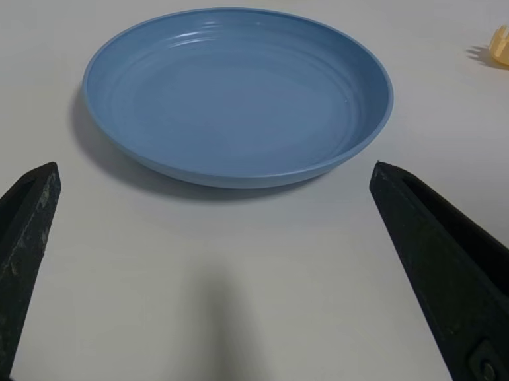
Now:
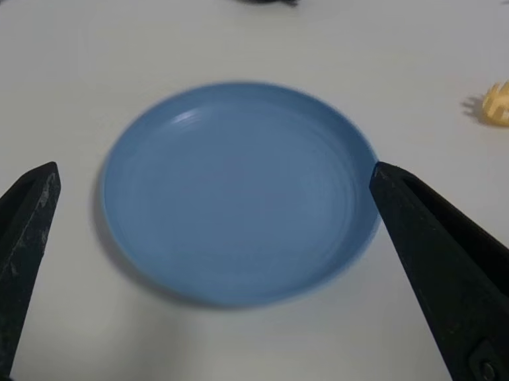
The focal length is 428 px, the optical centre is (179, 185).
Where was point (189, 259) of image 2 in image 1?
[178, 156]
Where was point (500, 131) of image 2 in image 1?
[507, 72]
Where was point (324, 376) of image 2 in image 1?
[327, 268]
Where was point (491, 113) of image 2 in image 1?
[498, 54]
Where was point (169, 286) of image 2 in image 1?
[155, 167]
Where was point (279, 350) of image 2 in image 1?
[276, 242]
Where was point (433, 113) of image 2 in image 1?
[438, 56]
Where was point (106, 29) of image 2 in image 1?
out of view
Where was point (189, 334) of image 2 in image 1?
[173, 224]
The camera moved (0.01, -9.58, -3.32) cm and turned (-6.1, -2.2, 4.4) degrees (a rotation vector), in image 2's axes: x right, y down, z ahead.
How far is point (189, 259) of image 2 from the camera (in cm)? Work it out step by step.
In image 1: (178, 156)
Lens distortion: small
Without the rotation = (178, 156) rotated by (6.1, 2.2, -4.4) degrees = (191, 109)
Parallax in y = 109 - 259 = -150 px
Pixels from centre = 109 - 185 = -76 px
Depth = (focal length · move down - pixels from centre · move ahead) / parallax = (428 · (-9.58) - (-76) · (-3.32)) / (-150) = (-4100.24 - 252.32) / (-150) = -4352.56 / (-150) = 29.0 cm
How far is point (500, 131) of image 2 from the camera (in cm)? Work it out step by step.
In image 1: (507, 72)
Lens distortion: small
Without the rotation = (507, 72) rotated by (6.1, 2.2, -4.4) degrees = (535, -11)
Parallax in y = -11 - 131 = -142 px
Pixels from centre = -11 - 185 = -196 px
Depth = (focal length · move down - pixels from centre · move ahead) / parallax = (428 · (-9.58) - (-196) · (-3.32)) / (-142) = (-4100.24 - 650.72) / (-142) = -4750.96 / (-142) = 33.5 cm
